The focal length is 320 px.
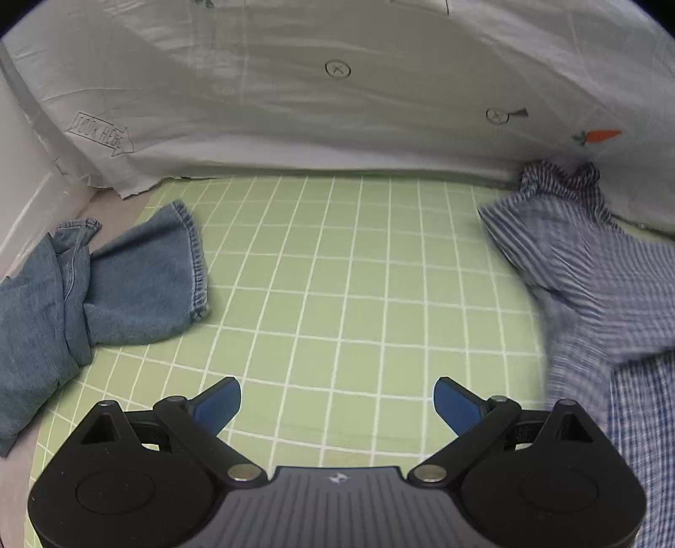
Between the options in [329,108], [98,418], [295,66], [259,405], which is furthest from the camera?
[329,108]

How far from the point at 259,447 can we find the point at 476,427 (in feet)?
0.62

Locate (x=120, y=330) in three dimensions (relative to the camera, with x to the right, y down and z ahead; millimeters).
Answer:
(-219, 27, 262)

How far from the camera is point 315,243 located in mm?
331

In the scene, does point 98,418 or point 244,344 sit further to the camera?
point 244,344

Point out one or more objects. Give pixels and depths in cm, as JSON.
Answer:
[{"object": "blue jeans", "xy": [106, 291], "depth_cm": 30.7}, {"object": "green grid mat", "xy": [338, 274], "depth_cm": 30.6}, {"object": "blue-and-white plaid shirt", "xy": [591, 287], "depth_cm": 25.5}, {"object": "white printed sheet", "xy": [338, 93], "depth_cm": 30.2}]

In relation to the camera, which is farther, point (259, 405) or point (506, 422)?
point (259, 405)

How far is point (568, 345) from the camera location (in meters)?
0.23

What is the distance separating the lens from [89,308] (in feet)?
0.86

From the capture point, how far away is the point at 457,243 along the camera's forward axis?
1.056ft

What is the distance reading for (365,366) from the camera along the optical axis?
9.92 inches

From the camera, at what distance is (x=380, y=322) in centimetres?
27.4

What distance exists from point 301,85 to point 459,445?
377mm

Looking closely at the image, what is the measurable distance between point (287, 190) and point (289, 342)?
22.0cm

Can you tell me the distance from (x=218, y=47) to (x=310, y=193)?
22.9cm

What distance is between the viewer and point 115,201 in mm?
426

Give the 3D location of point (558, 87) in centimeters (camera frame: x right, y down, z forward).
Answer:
(23.8, -23.2, 20.9)

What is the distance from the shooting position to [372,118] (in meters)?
0.32
